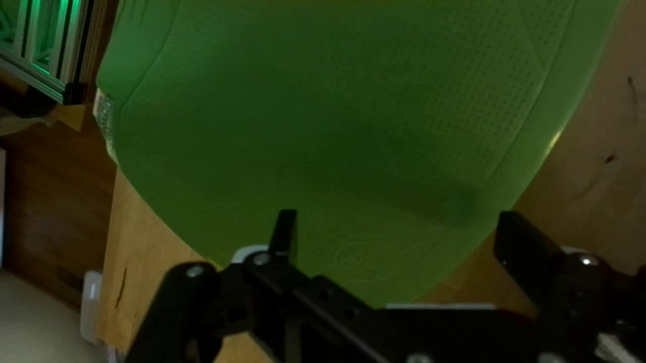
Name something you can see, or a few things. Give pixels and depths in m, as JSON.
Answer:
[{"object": "lid", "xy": [328, 111], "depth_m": 0.168}]

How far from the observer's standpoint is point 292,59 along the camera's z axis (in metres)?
0.165

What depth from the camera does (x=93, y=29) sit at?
589 millimetres

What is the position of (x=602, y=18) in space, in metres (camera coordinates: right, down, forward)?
(0.104, -0.062, 0.140)

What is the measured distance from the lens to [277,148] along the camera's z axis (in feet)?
0.589

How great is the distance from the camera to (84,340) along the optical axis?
1.902m

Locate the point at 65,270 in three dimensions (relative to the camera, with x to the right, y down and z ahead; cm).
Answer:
(-141.1, 47.5, 201.3)

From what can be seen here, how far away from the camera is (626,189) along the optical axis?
34.9 cm

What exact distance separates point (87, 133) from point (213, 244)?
1.851 meters

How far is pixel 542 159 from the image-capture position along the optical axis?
0.523 ft

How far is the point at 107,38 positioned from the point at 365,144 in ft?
2.058

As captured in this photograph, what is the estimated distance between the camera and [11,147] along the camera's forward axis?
1.879 m

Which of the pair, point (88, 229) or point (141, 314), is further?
point (88, 229)

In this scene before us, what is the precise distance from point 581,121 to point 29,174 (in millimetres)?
2344

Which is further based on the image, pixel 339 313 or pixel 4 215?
pixel 4 215

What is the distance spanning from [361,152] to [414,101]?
33 mm

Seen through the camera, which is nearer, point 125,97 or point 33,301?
point 125,97

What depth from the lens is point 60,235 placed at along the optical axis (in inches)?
76.80
